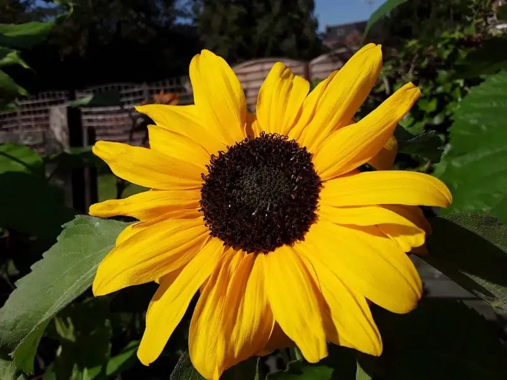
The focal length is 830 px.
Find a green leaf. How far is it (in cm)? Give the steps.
Pixel: (99, 100)
Opposite edges: (68, 104), (120, 97)
Size in the image = sqrt((120 - 68)^2 + (104 - 97)^2) = 52 px
True size: about 8.0 cm
Depth = focal length * true size / size in the image = 830 * 8.0 / 52 = 127.7 cm
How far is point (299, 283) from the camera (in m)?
0.658
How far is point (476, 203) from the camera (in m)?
0.774
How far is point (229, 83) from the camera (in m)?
0.741
